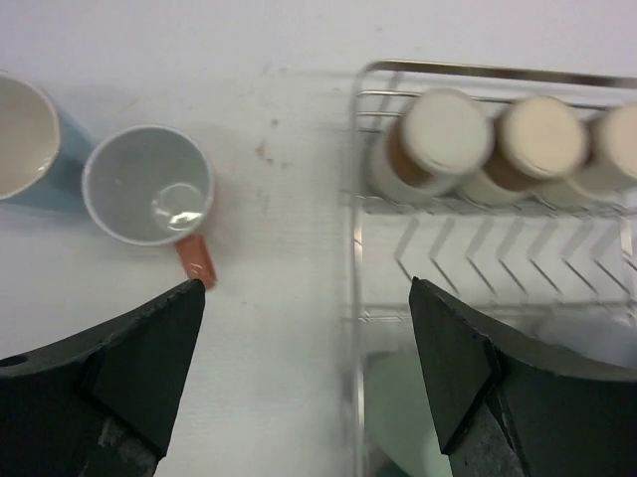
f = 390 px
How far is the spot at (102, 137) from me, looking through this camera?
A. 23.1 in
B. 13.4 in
B

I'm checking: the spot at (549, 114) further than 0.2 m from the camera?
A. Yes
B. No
A

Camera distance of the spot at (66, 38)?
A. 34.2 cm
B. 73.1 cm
A

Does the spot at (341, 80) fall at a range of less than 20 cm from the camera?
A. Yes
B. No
B

